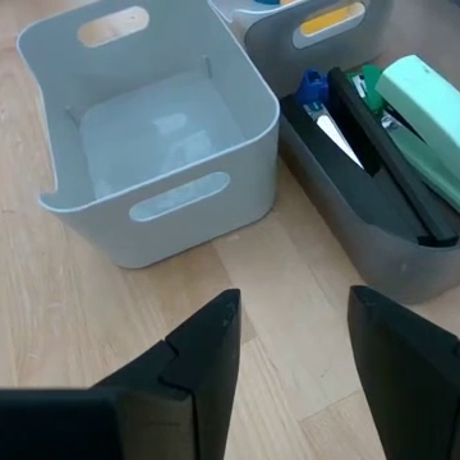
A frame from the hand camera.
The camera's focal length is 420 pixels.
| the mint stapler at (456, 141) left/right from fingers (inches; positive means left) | -4 |
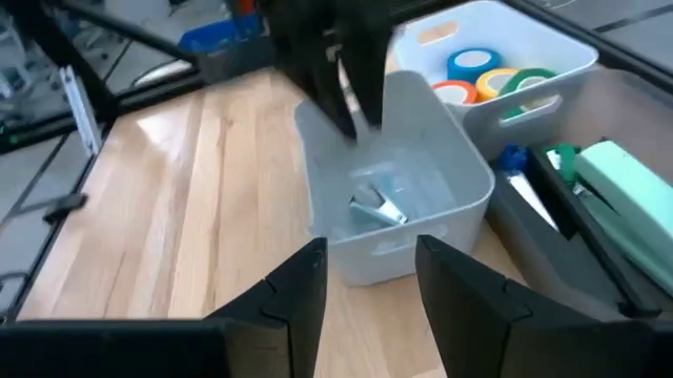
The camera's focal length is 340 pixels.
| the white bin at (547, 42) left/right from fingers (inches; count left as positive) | -8 |
